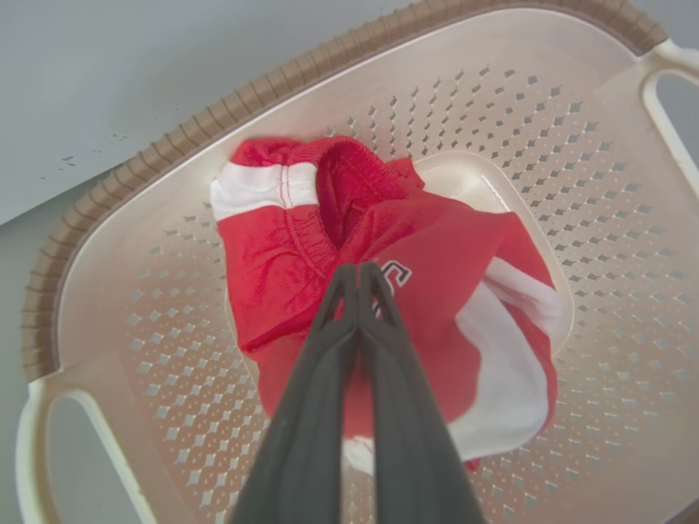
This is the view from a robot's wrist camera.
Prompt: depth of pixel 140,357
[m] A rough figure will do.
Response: About 0.18 m

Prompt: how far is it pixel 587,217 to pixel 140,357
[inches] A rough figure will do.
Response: About 11 in

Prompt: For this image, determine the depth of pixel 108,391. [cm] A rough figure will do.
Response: About 16 cm

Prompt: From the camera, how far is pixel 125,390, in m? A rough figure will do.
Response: About 0.17 m

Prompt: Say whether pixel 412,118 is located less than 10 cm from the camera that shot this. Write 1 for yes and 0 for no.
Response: 0

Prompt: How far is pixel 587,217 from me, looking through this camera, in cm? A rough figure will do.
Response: About 23 cm

